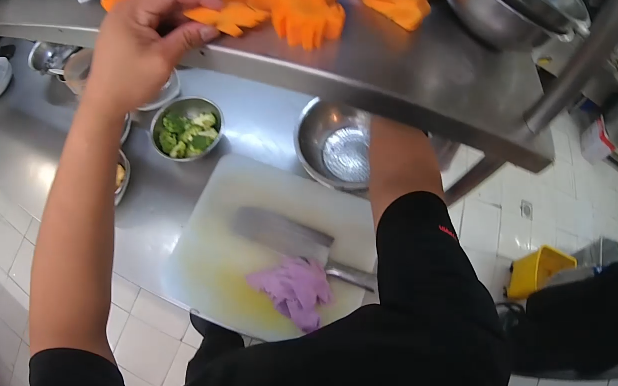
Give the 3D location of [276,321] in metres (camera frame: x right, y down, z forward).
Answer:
(-0.053, 0.246, 0.548)

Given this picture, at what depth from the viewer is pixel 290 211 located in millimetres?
631

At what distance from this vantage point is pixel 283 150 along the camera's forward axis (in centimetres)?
73.8

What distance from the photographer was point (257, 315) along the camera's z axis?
1.821 ft

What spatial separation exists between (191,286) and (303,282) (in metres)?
0.23

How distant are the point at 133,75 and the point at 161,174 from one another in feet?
1.81

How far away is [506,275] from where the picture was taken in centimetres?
153.8

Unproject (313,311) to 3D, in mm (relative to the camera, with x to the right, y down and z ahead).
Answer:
(15, 220, 540)

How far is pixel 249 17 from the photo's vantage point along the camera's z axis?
0.680 feet

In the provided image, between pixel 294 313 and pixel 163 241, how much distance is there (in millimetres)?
319

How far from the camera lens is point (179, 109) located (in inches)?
26.72

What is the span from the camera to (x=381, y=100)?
232 millimetres

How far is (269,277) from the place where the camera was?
55.6 cm

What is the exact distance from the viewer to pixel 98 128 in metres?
0.18

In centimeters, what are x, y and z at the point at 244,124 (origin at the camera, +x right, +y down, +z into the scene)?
(-16.1, -17.3, 74.8)

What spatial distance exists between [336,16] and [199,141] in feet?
1.66
